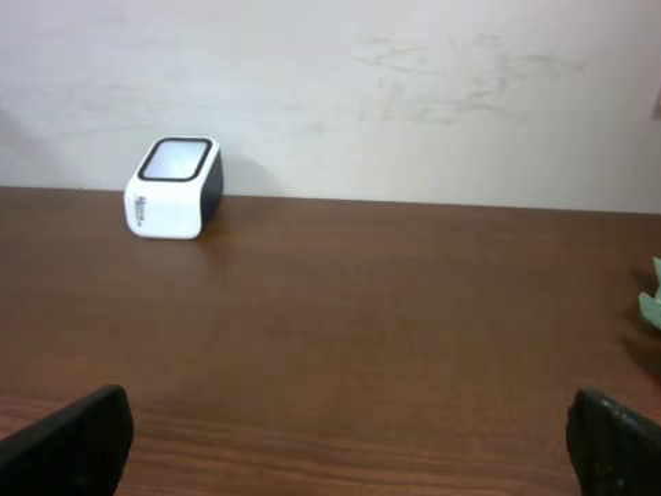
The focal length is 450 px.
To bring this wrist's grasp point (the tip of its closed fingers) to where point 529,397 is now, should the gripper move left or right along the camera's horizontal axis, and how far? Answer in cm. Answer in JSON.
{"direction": "right", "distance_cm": 14.1}

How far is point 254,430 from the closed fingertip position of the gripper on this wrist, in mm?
227

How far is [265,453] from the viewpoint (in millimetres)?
282

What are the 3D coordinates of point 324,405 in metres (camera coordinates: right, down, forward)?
(-0.004, 0.111, 0.315)

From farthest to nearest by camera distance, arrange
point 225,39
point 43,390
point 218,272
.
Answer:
point 225,39 → point 218,272 → point 43,390

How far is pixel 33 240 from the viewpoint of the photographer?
0.54 m

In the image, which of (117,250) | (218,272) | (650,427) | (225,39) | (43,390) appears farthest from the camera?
(225,39)

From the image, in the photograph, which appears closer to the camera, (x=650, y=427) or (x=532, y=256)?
(x=650, y=427)

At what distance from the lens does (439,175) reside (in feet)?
1.99

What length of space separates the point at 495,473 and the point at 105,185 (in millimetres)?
640

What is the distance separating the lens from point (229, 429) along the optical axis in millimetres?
300

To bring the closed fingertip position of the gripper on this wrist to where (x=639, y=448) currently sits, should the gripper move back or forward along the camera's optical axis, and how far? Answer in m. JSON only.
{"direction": "back", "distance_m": 0.025}

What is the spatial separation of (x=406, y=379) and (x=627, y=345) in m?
0.19

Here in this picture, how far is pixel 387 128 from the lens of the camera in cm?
58.7

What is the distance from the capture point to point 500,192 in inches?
23.95

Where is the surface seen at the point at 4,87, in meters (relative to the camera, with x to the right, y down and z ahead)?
(-0.446, -0.220, 0.623)

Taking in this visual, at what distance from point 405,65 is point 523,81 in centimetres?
14.8

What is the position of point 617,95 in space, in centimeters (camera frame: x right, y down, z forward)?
(35.5, -18.8, 53.3)

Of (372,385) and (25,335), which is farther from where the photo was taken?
(25,335)

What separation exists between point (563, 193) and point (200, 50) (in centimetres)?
51.6

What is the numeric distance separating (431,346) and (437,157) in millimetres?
312

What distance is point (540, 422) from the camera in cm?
29.8

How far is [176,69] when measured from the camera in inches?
23.00

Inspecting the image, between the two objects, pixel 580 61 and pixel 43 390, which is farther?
pixel 580 61

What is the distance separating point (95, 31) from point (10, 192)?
0.28 m

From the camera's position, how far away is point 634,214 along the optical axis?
0.59 metres

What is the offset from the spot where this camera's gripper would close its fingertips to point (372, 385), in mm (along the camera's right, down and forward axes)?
(28, 67, 237)
